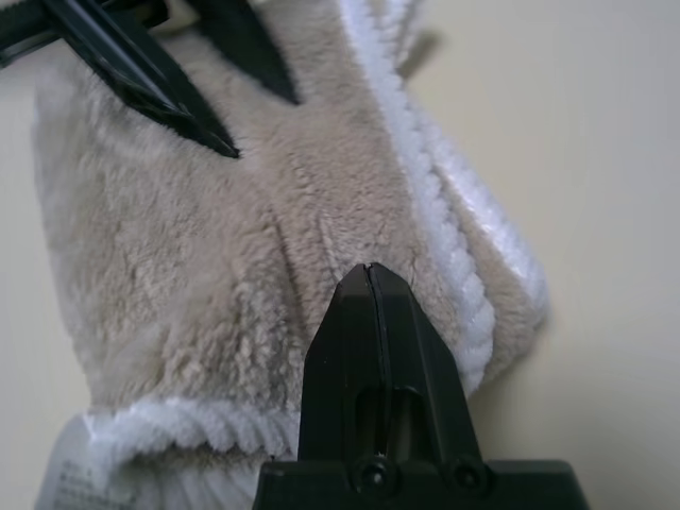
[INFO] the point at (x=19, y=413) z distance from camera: 15 cm.
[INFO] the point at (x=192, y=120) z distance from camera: 15 cm.
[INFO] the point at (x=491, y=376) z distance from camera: 12 cm.
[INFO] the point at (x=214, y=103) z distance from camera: 16 cm.
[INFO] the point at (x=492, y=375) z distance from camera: 12 cm.
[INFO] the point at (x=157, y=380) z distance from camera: 11 cm.
